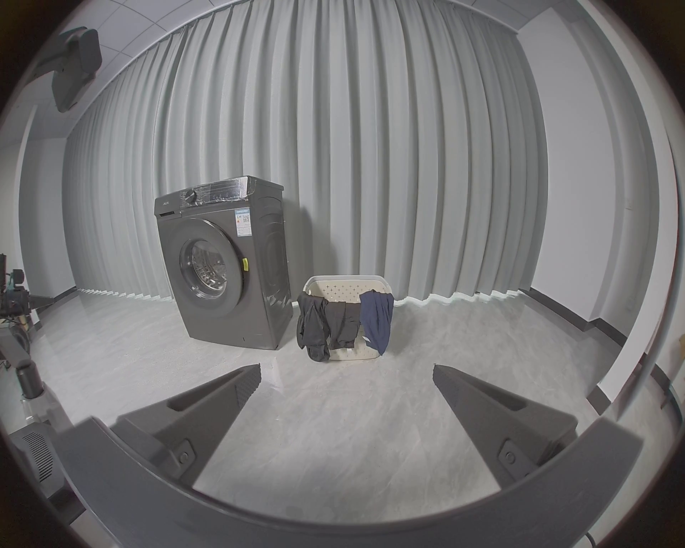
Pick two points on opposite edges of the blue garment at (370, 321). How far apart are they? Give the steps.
Physical size ≈ 12.0 cm
Endpoints: (360, 320), (390, 324)
Size in pixels = √((390 - 360)² + (324 - 320)²) = 30 px
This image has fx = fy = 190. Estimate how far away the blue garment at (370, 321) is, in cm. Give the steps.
Distance from the camera = focal length × physical size / size in pixels = 190 × 12.0 / 30 = 76.0 cm
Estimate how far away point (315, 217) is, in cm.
117.8
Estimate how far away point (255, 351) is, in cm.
90.4
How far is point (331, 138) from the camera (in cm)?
107.9
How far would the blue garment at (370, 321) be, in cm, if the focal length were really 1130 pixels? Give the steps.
Distance from the camera = focal length × physical size / size in pixels = 1130 × 12.0 / 30 = 452.0 cm
